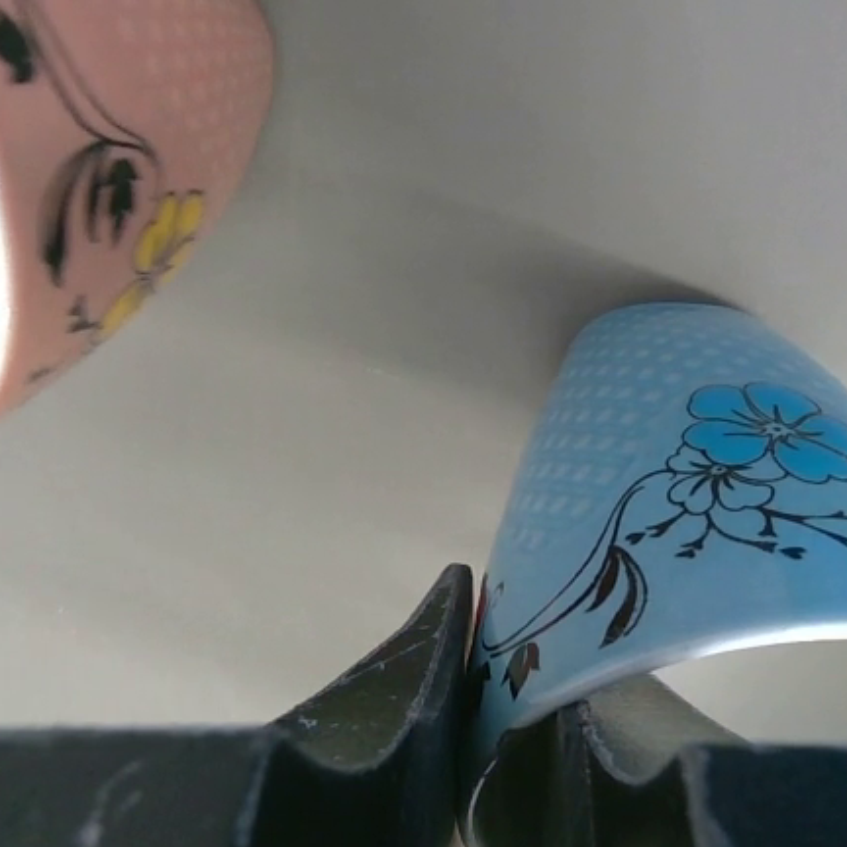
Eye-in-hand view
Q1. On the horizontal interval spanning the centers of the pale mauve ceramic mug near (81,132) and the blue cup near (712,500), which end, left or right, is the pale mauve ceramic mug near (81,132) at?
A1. left

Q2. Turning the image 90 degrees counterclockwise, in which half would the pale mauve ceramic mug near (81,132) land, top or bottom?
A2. bottom

